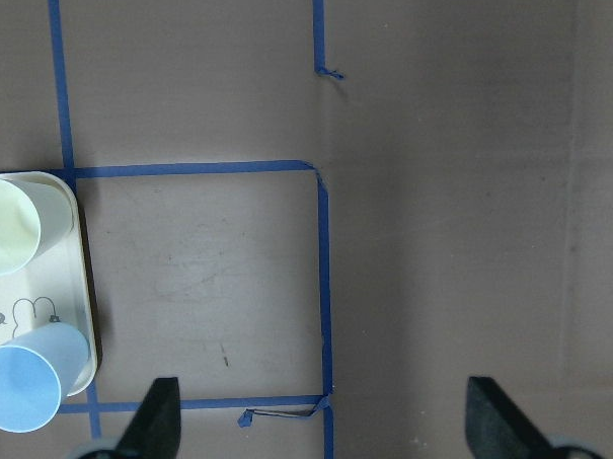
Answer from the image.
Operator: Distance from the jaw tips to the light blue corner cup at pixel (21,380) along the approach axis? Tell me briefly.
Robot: Close to 265mm.
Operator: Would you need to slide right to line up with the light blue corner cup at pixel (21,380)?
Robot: No
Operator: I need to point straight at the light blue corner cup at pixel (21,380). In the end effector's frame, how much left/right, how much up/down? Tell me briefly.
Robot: Move 268mm left and 126mm down.
